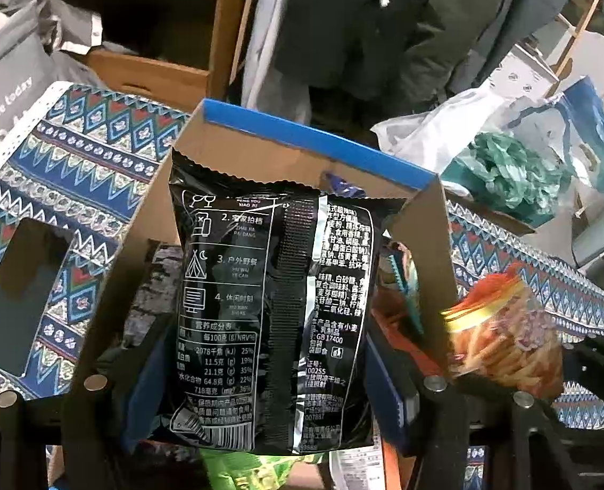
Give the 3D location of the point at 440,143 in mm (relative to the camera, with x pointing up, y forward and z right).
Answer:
(163, 487, 233)

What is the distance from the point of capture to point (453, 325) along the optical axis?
0.422 feet

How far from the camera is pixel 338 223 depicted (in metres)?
0.10

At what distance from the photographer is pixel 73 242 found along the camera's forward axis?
0.27 metres

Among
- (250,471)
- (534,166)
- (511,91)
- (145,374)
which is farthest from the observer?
(511,91)

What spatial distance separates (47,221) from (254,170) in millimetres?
228

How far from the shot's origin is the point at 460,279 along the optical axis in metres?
0.36

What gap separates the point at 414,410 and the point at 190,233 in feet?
0.27

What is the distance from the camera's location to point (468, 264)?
376 mm

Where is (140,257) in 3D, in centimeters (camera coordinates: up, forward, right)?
(-0.9, 20.0, -10.8)

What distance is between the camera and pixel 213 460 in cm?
16.1

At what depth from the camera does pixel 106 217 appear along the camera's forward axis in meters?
0.29

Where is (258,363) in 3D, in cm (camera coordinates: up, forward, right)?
(-3.7, 9.7, -1.3)

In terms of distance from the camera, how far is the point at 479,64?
1.434ft

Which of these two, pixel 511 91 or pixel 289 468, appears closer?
pixel 289 468

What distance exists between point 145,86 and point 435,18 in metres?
0.66

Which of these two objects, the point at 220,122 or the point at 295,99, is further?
the point at 295,99

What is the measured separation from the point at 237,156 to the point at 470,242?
1.022 feet

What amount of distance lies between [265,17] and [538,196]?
594mm

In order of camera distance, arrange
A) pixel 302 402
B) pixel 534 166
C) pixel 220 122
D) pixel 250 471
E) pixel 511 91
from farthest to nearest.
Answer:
1. pixel 511 91
2. pixel 534 166
3. pixel 220 122
4. pixel 250 471
5. pixel 302 402

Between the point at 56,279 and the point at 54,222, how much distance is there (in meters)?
0.07

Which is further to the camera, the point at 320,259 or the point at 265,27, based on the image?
the point at 265,27

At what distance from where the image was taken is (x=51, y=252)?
25.1cm
